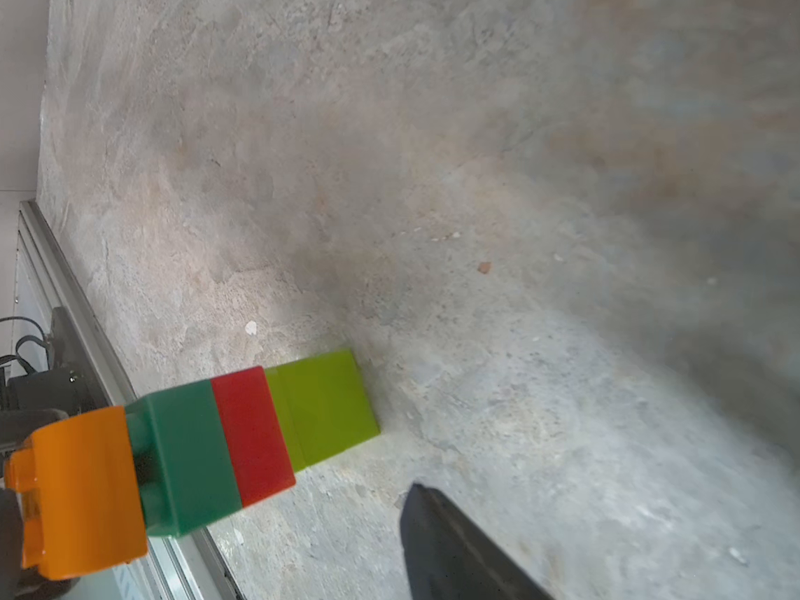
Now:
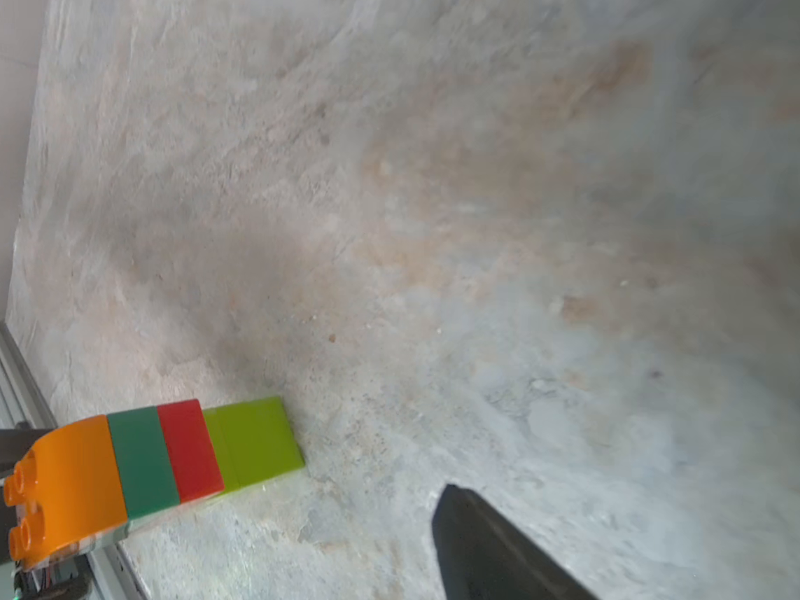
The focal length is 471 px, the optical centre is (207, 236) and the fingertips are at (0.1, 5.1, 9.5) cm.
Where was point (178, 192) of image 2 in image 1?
[246, 49]
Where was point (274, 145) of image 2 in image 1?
out of view
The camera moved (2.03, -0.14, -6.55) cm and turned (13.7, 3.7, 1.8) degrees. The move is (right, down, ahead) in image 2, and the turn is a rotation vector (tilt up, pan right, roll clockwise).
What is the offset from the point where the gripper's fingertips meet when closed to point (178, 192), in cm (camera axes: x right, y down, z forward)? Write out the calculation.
Same point in image 1: (246, 49)
Lens distortion: small
Corrected for the turn = (246, 49) rotated by (-13.7, -3.7, -1.8) degrees = (210, 170)
Parallax in x = 210 − 178 = 32 px
Pixels from centre = 210 − 207 = 3 px
Depth = (focal length × move right − pixels from centre × move ahead) / parallax = (471 × 2.03 − 3 × (-6.55)) / 32 = (956.13 − (-19.65)) / 32 = 975.78 / 32 = 30.5 cm
Right of the camera ≈ -1.9 cm
Down from the camera ≈ -2.7 cm
Offset = (right, down, depth) − fingertips = (-1.9, -2.7, 30.5) − (0.1, 5.1, 9.5) = (-2.0, -7.8, 21.0) cm
Between the fingers? no
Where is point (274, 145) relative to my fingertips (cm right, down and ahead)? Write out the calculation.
Same point in image 1: out of view, so can't triangulate
Estimated depth ≈ 24.0 cm
Right of the camera ≈ 3.4 cm
Down from the camera ≈ -4.3 cm
Offset = (right, down, depth) − fingertips = (3.4, -4.3, 24.0) − (0.1, 5.1, 9.5) = (3.3, -9.4, 14.5) cm
Between the fingers? no
